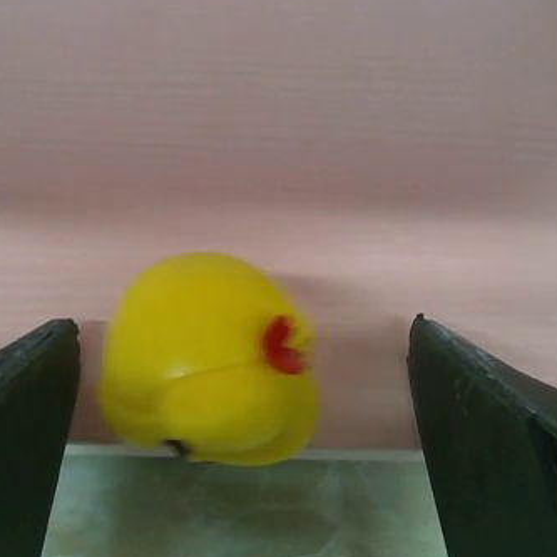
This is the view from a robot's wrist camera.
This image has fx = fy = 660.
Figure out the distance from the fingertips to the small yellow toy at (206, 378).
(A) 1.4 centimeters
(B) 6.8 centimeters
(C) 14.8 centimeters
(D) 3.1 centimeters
(D)
